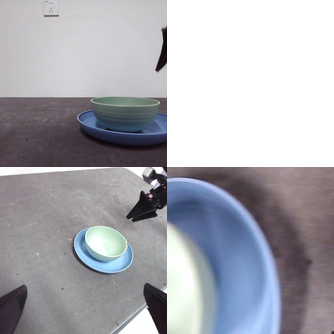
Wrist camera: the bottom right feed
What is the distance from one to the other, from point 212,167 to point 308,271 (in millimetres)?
119

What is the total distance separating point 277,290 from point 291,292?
24 millimetres

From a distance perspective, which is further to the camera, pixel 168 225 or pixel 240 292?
pixel 240 292

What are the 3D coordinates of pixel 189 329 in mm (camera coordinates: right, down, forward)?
(-52, 67, 244)

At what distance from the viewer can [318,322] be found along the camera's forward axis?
0.672ft

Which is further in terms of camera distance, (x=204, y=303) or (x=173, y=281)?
(x=173, y=281)

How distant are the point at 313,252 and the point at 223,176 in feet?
0.321

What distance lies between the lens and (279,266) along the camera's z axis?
0.723 ft

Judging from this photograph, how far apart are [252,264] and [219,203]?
53mm

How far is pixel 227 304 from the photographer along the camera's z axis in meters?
0.232

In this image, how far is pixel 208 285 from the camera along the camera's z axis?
0.676 feet

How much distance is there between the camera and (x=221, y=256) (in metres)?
0.241

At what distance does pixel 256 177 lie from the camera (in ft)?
0.769

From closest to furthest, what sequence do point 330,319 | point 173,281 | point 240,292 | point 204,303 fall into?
point 204,303
point 330,319
point 240,292
point 173,281

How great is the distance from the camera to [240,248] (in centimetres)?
22.9

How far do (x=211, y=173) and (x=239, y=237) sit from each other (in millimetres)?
65

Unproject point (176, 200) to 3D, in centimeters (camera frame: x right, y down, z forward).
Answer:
(-6.3, -4.2, 25.2)

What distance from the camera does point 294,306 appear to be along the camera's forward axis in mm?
213

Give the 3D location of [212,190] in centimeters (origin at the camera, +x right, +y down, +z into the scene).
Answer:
(-2.8, -4.4, 21.8)

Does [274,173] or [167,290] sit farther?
[167,290]

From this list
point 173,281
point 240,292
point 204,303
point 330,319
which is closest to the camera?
point 204,303

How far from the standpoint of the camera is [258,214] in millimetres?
231

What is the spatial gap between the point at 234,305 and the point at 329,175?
0.116m
